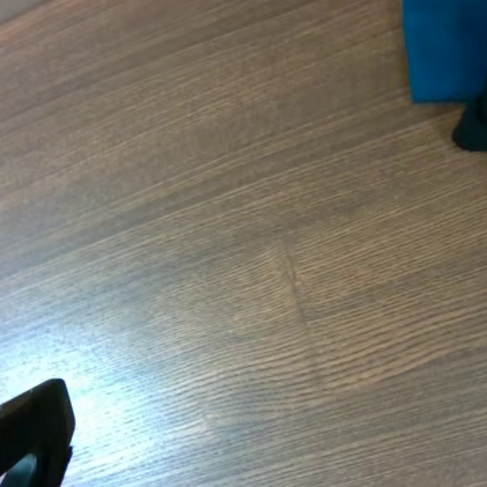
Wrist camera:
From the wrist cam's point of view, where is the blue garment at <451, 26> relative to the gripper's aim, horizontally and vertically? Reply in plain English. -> The lateral and vertical move bringing the gripper in line with the blue garment at <451, 26> is 10.0 centimeters to the right and 8.1 centimeters up.
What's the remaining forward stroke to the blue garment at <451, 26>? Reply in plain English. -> The gripper's remaining advance to be level with the blue garment at <451, 26> is 24.1 centimeters.
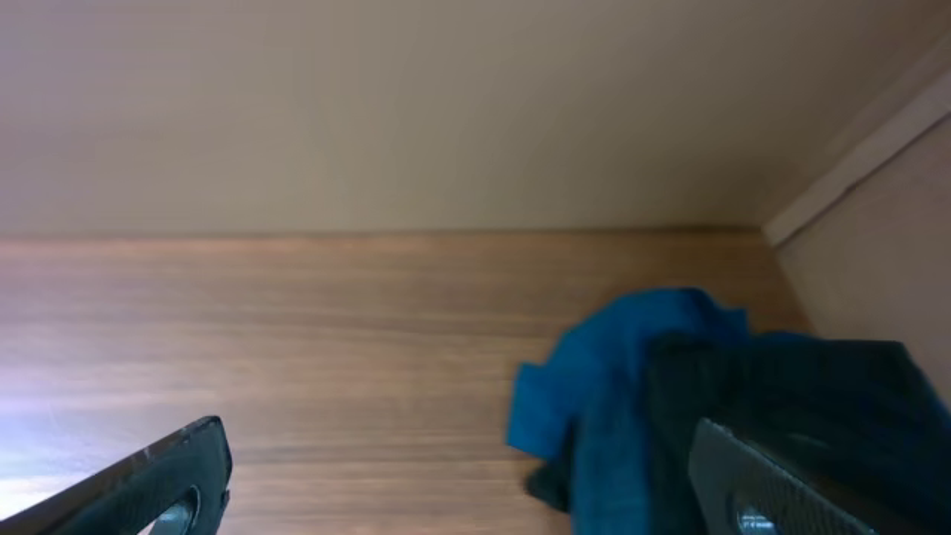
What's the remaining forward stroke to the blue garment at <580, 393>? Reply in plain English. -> The gripper's remaining advance to be level with the blue garment at <580, 393> is 28.4 centimeters.
